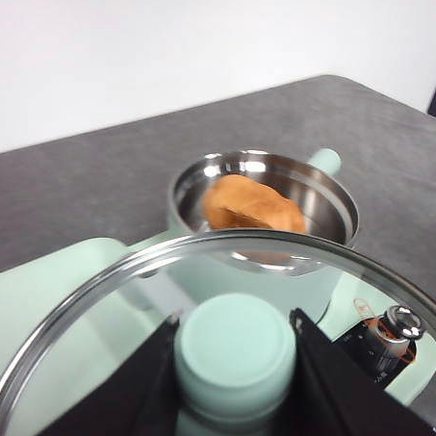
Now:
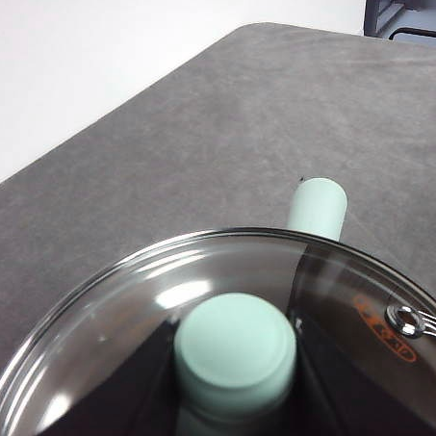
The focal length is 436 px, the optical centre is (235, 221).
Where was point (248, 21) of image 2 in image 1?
[333, 73]
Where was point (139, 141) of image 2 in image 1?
[230, 123]
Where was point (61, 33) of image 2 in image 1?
[207, 40]
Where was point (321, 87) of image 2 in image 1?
[364, 128]
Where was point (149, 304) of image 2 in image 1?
[235, 160]
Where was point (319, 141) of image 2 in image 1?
[347, 157]
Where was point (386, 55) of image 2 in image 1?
[420, 123]
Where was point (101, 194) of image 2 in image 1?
[199, 144]
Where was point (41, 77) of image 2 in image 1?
[186, 63]
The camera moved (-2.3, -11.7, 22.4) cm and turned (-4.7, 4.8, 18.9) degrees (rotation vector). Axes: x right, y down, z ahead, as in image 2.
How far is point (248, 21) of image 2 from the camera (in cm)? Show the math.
Match in image 1: (333, 73)
Lens distortion: small
Without the rotation = (333, 73) rotated by (4.7, -4.8, -18.9) degrees = (239, 16)
Disparity in x = 239 − 248 = -9 px, too small to triangulate
Depth by eye ≈ 77.2 cm
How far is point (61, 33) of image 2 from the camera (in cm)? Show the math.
Match in image 1: (207, 40)
Lens distortion: small
Without the rotation = (207, 40) rotated by (4.7, -4.8, -18.9) degrees = (102, 20)
Disparity in x = 102 − 61 = 41 px
Pixels from centre = 102 − 235 = -133 px
Depth = (focal length × move right − pixels from centre × move ahead) ÷ disparity = (436 × (-2.3) − (-133) × 22.4) ÷ 41 = (-1002.8 − (-2979.2)) ÷ 41 = 1976.4 ÷ 41 = 48.2 cm
